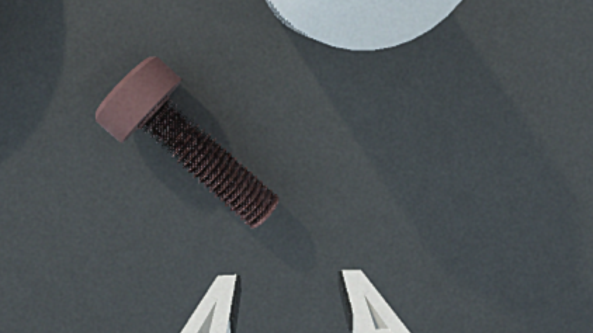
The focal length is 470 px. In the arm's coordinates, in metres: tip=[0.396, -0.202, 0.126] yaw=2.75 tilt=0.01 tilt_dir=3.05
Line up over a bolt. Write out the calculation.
Bolt: pixel (183, 138)
Spot straight below the gripper: (280, 152)
Offset right in the picture ≈ -0.041 m
Offset up in the picture ≈ 0.016 m
Picture right, in the arm's axes = (cos(yaw), sin(yaw)) = (cos(2.75), sin(2.75)) = (-0.924, 0.382)
Picture up, in the arm's axes = (-sin(yaw), cos(yaw)) = (-0.382, -0.924)
Move = offset right × picture right + offset up × picture up = -0.041 × (-0.924, 0.382) + 0.016 × (-0.382, -0.924) = (0.032, -0.030) m
Goal = tip + move = (0.396, -0.202) + (0.032, -0.030) = (0.428, -0.232) m
Length of the move = √(0.032² + (-0.030)²) = 0.044 m
Already lined up (within 0.02 m)? 0.044 ≥ 0.02, so no
